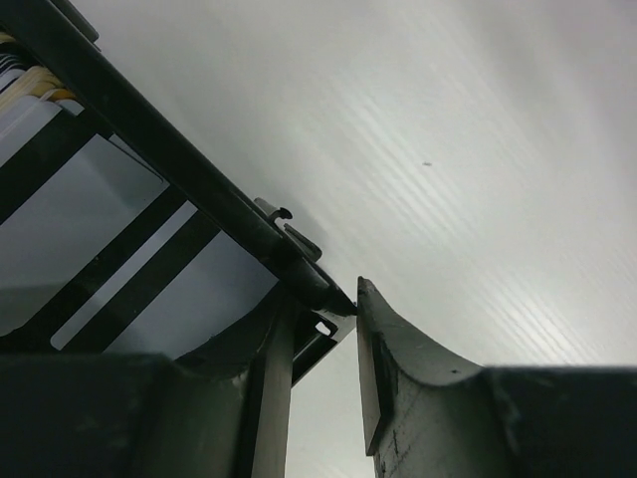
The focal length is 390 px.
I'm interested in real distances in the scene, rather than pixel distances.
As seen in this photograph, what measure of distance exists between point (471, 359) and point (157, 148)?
0.192 m

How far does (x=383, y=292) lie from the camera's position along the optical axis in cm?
19.2

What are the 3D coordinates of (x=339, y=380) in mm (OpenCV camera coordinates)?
(8, 71, 194)

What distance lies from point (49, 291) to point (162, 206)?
52 mm

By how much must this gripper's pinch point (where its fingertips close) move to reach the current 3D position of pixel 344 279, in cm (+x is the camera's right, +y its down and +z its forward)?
(0.9, 0.0, 3.6)

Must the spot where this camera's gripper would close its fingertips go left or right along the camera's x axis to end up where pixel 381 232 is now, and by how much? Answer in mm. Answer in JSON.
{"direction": "right", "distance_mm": 27}

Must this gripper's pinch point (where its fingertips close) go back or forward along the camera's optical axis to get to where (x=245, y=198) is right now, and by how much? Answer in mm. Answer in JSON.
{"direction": "back", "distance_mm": 43}

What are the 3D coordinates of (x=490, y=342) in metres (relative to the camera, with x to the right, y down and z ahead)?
(0.093, 0.057, 0.215)

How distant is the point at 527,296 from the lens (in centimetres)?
21.6

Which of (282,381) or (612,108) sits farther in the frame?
(612,108)

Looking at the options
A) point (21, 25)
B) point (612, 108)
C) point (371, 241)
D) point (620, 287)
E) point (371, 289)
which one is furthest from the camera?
point (620, 287)

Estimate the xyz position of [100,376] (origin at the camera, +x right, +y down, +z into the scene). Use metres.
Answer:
(-0.019, 0.012, 0.033)

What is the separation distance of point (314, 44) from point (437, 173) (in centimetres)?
8.1

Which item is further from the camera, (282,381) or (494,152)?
(494,152)

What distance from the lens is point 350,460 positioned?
0.673 feet

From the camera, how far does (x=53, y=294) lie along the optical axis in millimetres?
143

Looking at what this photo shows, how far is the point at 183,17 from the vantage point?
0.147 meters

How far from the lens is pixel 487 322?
21.2 cm

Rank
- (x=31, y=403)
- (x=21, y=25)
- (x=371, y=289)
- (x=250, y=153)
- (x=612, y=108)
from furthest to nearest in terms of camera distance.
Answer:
(x=612, y=108)
(x=250, y=153)
(x=371, y=289)
(x=21, y=25)
(x=31, y=403)

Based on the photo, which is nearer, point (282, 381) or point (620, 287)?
point (282, 381)

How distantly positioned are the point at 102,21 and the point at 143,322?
114mm

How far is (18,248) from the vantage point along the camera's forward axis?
5.43 inches

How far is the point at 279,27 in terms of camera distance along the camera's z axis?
15.7 centimetres

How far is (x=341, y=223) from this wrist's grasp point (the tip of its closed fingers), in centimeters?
4.1

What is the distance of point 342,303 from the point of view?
125mm
